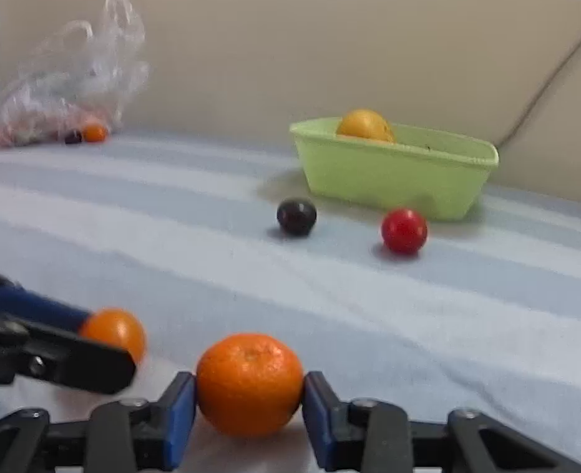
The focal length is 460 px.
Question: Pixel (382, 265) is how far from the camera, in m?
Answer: The depth is 0.277 m.

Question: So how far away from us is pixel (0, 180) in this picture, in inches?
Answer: Looks like 16.7 in.

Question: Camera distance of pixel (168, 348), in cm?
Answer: Close to 19.7 cm.

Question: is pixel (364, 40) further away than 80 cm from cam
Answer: No.

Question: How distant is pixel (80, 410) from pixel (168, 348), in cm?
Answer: About 5.0 cm, straight-line.

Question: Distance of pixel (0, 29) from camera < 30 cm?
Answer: No.

